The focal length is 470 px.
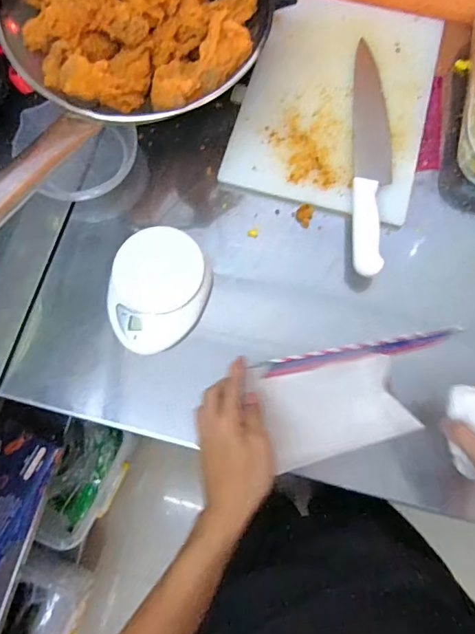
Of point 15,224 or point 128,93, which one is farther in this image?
point 15,224

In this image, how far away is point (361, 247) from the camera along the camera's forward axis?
571 millimetres

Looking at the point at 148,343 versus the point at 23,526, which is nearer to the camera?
the point at 148,343

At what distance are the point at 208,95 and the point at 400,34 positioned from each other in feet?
1.161

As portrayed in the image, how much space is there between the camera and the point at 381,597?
1.497 ft

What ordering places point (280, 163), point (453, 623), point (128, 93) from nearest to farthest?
point (453, 623), point (128, 93), point (280, 163)

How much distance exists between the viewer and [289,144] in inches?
24.61

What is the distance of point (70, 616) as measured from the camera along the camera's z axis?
961 mm

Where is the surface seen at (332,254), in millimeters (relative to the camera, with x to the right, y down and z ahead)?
(127, -85, 623)

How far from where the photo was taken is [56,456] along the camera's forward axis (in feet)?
2.775

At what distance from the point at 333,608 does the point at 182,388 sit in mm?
445

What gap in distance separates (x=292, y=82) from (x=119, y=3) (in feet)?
0.857

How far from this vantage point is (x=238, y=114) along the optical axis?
0.643 meters

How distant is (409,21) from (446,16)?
6.1 centimetres

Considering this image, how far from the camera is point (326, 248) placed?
62.3 cm

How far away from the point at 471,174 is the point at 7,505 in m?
0.877

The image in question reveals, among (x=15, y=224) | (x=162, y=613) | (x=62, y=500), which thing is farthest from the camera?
(x=62, y=500)

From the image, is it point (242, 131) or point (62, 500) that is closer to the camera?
point (242, 131)

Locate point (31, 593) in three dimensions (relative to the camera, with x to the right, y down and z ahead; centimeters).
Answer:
(-43.1, 57.5, 104.3)

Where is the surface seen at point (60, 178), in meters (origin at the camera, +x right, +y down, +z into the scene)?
(-0.235, -0.187, 0.628)

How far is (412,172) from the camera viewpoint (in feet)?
1.999

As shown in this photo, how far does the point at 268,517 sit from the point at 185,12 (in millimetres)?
552

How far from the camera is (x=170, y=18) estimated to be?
51.2 centimetres
